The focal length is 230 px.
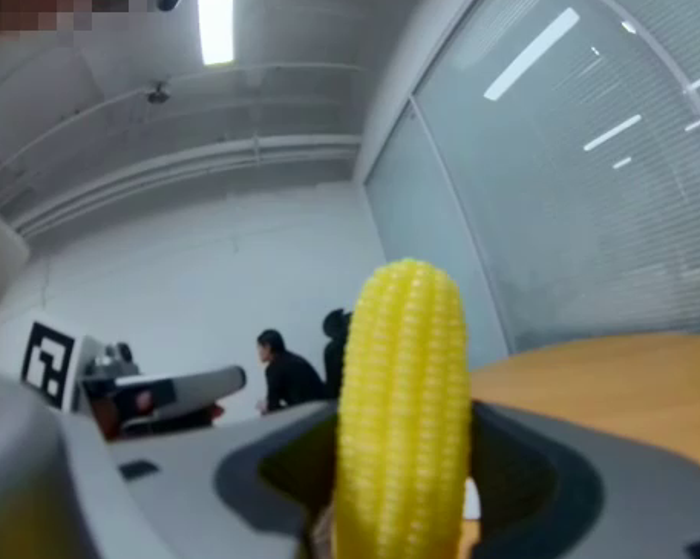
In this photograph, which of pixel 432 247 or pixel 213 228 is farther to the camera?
pixel 213 228

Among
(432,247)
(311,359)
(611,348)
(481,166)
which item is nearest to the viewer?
(611,348)

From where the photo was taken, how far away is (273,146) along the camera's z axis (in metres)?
1.96

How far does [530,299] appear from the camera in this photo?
2.657ft

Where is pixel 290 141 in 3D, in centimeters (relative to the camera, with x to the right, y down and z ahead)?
(-57.3, -122.9, 195.9)

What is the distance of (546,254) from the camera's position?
706mm

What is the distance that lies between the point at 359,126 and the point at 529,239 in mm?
2064

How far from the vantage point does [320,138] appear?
2033mm

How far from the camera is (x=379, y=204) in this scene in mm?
2112

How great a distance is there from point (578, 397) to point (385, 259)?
78.50 inches

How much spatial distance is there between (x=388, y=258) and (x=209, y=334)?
1785mm

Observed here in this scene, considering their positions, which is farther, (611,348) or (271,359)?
(271,359)

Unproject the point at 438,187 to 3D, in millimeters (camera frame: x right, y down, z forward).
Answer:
(514, -563, 1271)

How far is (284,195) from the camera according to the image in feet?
7.91

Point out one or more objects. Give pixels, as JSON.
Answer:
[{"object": "corn cob", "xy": [402, 441]}]

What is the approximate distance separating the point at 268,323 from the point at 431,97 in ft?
6.96

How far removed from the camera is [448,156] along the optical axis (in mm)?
1131

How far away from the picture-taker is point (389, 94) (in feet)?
4.95
